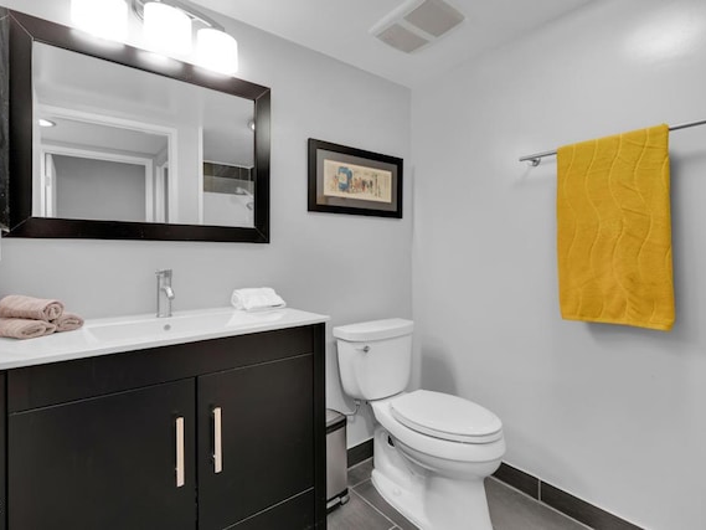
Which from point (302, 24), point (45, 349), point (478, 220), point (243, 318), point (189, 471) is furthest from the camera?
point (478, 220)

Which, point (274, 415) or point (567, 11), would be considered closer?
point (274, 415)

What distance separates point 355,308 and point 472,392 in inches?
30.9

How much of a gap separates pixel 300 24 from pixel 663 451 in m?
2.29

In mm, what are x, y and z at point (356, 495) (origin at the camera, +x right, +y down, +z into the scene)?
(17, 1118, 1844)

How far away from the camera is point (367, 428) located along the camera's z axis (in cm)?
214

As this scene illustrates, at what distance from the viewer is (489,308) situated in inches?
79.0

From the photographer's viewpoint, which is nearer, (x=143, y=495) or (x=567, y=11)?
(x=143, y=495)

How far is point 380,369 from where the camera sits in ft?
6.13

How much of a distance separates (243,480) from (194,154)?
126cm

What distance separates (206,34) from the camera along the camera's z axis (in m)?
1.53

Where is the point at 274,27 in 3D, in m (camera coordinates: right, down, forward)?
(-0.36, -1.08, 1.73)

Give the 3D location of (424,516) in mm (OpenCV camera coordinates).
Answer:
(305, 1071, 1626)

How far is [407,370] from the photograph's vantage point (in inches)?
78.0

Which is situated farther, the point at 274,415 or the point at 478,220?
the point at 478,220

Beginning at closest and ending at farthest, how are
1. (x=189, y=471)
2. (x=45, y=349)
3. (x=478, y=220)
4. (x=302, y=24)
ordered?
(x=45, y=349)
(x=189, y=471)
(x=302, y=24)
(x=478, y=220)

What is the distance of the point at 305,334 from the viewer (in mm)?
1417

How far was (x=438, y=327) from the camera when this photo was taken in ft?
7.44

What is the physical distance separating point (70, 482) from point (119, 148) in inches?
43.9

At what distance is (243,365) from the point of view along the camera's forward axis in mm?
1250

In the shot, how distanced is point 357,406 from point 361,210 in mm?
1079

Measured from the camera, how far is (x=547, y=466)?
178 centimetres

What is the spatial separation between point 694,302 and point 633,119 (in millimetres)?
724
